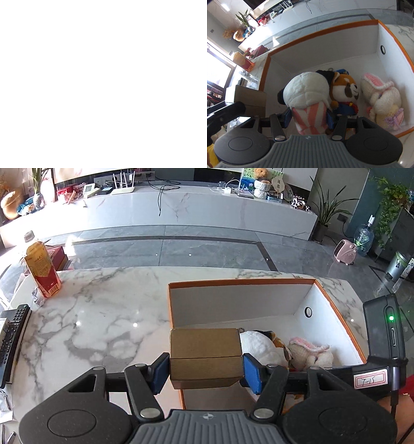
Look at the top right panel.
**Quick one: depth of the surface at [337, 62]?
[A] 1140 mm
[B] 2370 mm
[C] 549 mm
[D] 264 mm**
D

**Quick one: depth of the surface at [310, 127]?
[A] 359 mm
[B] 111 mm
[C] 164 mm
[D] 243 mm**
B

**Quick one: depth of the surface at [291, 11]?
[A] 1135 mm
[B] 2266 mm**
A

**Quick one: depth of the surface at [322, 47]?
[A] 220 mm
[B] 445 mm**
A

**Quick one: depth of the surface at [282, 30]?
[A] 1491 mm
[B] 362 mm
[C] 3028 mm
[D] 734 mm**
A

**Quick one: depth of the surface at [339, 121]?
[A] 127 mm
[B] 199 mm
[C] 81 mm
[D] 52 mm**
C

